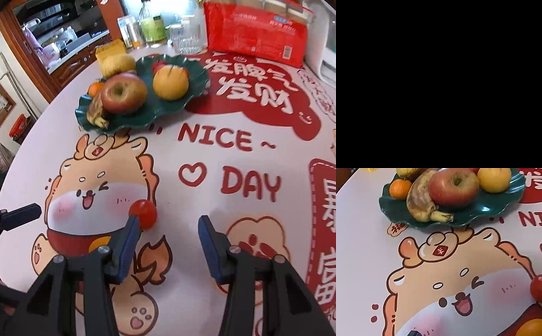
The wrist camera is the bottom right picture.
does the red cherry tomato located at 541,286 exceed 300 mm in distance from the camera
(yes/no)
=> No
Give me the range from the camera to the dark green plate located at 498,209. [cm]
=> It's roughly 20.5 cm from the lens.
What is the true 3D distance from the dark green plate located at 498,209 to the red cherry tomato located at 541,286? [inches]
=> The distance is about 4.6 in.
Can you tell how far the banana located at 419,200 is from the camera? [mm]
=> That's 216 mm.
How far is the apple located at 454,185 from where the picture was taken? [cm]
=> The depth is 20.1 cm.
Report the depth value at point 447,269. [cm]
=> It's 18.9 cm away.
